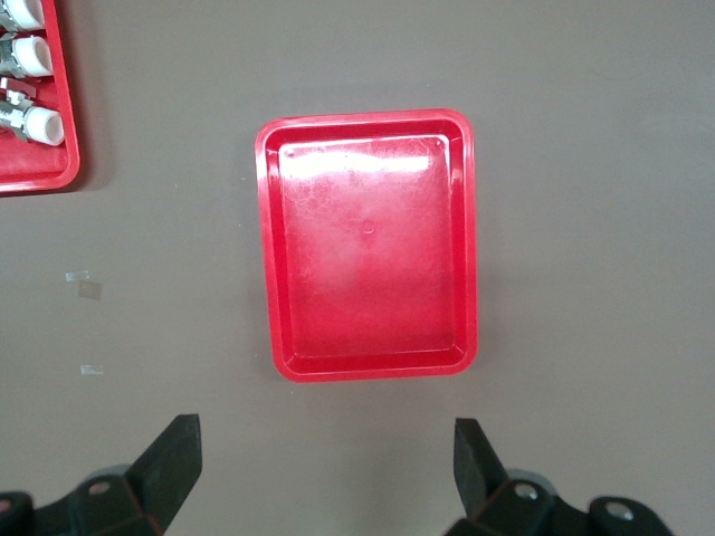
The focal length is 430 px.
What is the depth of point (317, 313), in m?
0.577
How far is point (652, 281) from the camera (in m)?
0.570
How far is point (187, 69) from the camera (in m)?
0.535
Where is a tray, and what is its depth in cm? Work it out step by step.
Pixel: (365, 194)
Edge pixels: (362, 114), (378, 377)
Size in pixels = √((378 - 362)² + (377 - 114)²) = 263 px
Real size ≈ 33.0 cm
Distance from the camera = focal length · real size / size in pixels = 430 · 33.0 / 263 = 54.0 cm
